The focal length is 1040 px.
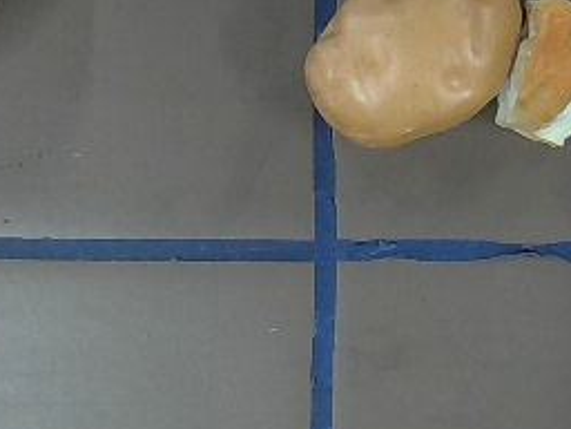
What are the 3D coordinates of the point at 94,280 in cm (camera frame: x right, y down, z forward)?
(-8.8, 3.1, 48.1)

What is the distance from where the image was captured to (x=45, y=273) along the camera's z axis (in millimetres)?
481

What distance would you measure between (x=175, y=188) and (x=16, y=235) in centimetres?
7.7

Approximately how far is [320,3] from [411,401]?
185 millimetres

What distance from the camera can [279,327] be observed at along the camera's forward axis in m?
0.478

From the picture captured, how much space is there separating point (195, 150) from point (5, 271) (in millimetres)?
104

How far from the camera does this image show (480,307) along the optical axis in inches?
18.72

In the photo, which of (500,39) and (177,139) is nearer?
(500,39)

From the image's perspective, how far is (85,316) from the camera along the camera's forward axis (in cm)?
48.1

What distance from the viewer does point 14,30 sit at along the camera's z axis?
479mm

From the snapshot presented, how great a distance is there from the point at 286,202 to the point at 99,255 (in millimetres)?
90

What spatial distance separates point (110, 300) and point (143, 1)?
136 millimetres

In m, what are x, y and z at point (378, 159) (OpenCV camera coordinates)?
(0.042, -0.024, 0.475)

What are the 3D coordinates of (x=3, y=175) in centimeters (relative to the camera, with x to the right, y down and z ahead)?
(-12.9, -1.8, 48.1)

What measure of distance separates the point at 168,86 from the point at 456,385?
190 mm

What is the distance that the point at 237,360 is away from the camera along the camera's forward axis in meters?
0.480

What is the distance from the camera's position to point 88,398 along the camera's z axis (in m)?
0.483

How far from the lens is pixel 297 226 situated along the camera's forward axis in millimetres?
477

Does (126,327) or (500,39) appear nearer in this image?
(500,39)

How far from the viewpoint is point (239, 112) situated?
47.6 centimetres

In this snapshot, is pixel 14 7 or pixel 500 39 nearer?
pixel 500 39
